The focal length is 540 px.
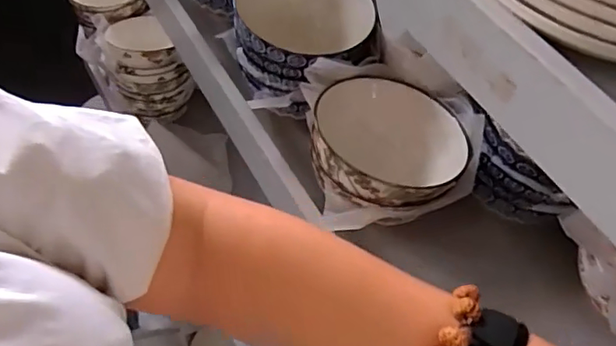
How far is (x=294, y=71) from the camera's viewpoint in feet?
1.84

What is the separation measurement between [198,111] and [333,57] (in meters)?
0.61

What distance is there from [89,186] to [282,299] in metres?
0.13

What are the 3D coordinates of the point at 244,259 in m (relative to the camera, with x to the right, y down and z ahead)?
(-0.037, 0.050, 0.316)

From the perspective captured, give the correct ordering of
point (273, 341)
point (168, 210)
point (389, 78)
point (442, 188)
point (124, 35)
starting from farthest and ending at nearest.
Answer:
point (124, 35), point (389, 78), point (442, 188), point (273, 341), point (168, 210)

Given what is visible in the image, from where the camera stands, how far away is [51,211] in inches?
9.83

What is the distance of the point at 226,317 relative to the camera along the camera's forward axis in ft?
1.06

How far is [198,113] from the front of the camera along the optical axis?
1105 millimetres

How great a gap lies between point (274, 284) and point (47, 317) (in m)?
0.13

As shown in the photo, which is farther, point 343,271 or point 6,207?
point 343,271

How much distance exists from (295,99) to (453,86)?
16.8cm

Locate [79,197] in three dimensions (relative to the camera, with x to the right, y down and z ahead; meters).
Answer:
(-0.111, 0.012, 0.259)

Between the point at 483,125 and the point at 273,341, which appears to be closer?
the point at 273,341

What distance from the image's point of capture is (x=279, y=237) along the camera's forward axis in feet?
1.06

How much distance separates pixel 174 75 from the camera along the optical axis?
1.00 metres

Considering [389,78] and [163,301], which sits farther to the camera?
[389,78]

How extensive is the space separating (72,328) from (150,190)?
9.2 centimetres

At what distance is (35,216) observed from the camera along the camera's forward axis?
24.6 centimetres

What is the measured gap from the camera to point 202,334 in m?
1.20

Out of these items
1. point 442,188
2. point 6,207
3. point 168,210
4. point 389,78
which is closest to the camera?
point 6,207

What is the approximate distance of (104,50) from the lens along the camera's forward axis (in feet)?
3.27

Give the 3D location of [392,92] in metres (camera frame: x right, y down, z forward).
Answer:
(0.094, -0.089, 0.603)

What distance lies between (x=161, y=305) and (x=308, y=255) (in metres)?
0.09
